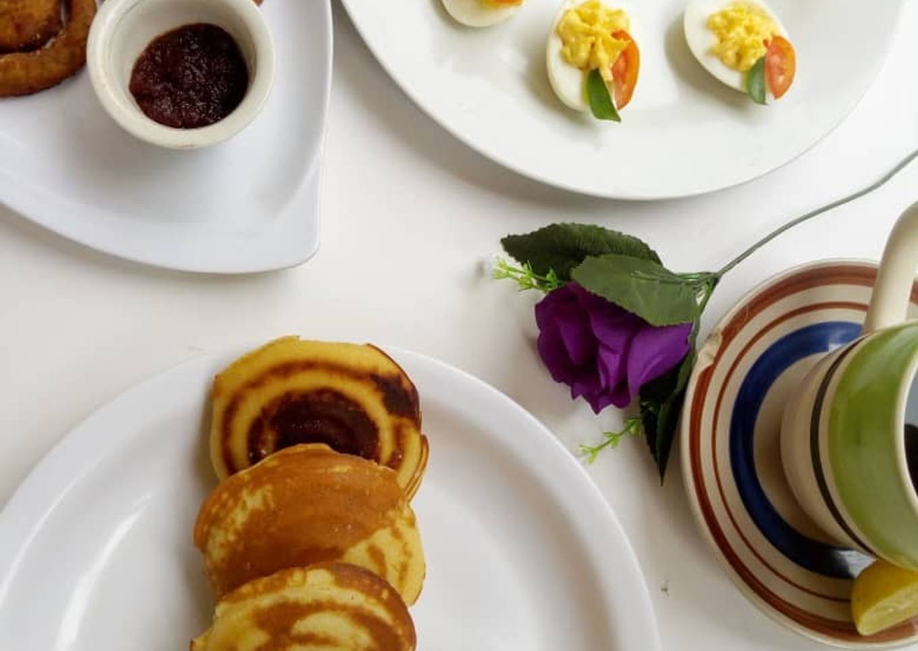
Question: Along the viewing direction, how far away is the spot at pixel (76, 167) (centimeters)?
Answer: around 64.1 cm

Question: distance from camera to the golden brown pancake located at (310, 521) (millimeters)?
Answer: around 608 mm

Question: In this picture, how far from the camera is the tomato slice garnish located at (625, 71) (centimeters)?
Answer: around 70.1 cm

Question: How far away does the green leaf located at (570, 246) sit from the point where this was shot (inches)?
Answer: around 26.8 in

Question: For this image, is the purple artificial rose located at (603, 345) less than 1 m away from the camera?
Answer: yep

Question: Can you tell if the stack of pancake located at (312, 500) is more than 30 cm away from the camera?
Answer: yep

